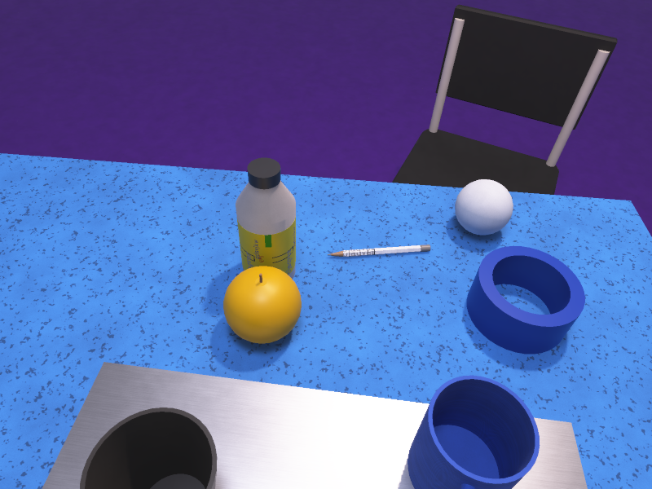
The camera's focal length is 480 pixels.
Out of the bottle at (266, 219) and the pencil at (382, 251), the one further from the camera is the pencil.
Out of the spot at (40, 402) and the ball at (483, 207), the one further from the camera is the ball at (483, 207).
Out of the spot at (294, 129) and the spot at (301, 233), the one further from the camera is the spot at (294, 129).
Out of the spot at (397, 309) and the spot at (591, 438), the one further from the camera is the spot at (397, 309).
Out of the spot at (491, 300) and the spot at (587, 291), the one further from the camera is the spot at (587, 291).
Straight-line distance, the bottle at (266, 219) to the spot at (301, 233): 0.137 m.
